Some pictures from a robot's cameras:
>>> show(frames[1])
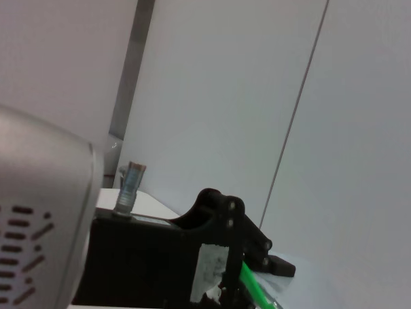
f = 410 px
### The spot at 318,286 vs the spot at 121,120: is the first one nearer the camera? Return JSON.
{"estimate": true}

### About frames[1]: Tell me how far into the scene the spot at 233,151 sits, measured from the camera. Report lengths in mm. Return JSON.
{"estimate_mm": 691}

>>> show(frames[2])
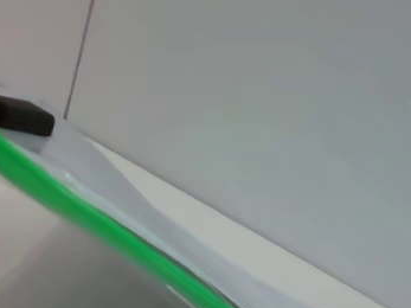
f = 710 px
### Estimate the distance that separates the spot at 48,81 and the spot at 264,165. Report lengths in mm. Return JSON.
{"estimate_mm": 228}

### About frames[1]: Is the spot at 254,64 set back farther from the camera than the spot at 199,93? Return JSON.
{"estimate": false}

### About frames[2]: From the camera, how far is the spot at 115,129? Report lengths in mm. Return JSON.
{"estimate_mm": 614}

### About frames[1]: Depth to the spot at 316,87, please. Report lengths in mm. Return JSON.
{"estimate_mm": 576}

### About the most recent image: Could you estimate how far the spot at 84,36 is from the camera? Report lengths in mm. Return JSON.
{"estimate_mm": 620}

